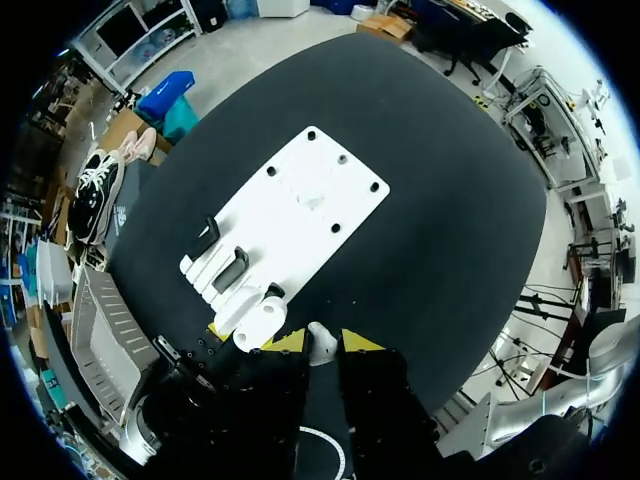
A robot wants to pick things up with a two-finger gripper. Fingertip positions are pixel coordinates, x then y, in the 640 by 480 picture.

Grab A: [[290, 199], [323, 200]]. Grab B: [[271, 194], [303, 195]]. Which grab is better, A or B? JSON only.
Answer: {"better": "A", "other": "finger_hits_object"}

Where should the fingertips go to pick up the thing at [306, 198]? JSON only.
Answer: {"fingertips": [[294, 191], [318, 206]]}

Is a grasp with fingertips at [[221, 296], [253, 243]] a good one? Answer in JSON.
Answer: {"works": true}

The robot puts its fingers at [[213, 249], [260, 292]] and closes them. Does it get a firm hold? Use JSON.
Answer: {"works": false, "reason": "blocked"}

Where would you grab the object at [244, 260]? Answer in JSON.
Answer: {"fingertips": [[217, 294], [255, 244]]}

